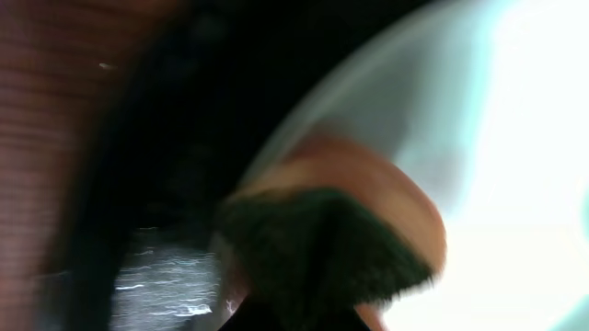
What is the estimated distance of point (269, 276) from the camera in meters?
0.077

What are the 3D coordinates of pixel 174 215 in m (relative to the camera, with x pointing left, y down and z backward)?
(0.034, 0.014, -0.083)

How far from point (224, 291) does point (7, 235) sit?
0.060 metres

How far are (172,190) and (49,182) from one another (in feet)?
0.098

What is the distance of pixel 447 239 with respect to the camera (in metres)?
0.119

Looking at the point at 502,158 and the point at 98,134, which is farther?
the point at 502,158

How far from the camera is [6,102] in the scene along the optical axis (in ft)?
0.221

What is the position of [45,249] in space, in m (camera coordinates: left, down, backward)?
(0.069, 0.023, -0.081)

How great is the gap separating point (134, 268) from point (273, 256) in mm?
42

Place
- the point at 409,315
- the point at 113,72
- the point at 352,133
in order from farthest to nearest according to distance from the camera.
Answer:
the point at 409,315 → the point at 352,133 → the point at 113,72

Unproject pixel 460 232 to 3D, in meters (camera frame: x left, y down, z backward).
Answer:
(-0.066, 0.027, -0.119)

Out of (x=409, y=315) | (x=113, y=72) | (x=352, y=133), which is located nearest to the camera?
(x=113, y=72)

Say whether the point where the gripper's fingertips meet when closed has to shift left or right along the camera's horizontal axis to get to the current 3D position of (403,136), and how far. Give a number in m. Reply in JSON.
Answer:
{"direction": "right", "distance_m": 0.035}

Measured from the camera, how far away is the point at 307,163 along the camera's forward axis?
8.8 centimetres

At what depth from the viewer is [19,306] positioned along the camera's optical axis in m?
0.085

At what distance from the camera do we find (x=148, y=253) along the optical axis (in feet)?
0.283

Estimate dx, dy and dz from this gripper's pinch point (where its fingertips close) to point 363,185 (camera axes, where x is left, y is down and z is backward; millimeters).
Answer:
(-21, -28, 4)

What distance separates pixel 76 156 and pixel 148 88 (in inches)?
1.02

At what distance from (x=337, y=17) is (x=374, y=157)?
0.042 meters

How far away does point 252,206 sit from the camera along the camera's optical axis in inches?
3.25

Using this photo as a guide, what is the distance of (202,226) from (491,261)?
12.4 centimetres

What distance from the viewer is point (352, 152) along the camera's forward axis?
0.091 meters

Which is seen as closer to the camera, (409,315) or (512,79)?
(512,79)

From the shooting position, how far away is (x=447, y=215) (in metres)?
0.114

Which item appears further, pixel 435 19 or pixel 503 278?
pixel 503 278

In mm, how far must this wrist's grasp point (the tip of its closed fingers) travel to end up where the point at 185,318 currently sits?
41

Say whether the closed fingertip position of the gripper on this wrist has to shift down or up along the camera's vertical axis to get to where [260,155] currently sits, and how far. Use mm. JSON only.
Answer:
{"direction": "up", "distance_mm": 37}
